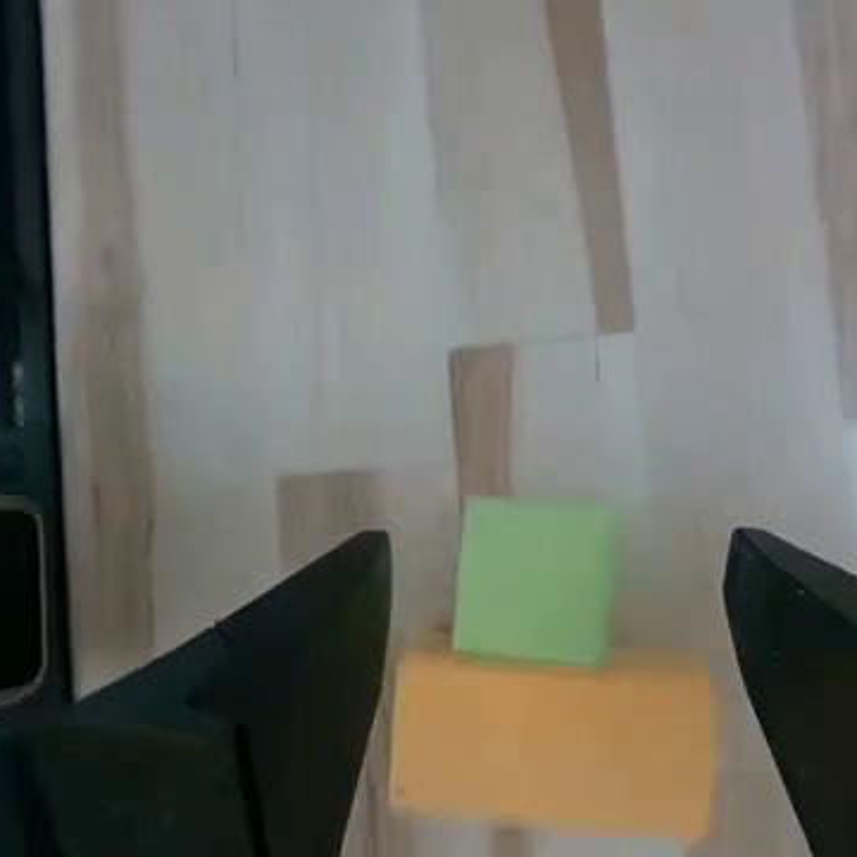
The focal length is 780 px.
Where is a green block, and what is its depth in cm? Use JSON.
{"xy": [536, 546], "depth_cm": 14.3}
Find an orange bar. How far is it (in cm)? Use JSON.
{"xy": [563, 748], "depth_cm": 14.0}
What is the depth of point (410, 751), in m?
0.143
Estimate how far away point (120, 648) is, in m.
0.180
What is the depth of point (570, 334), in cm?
17.4
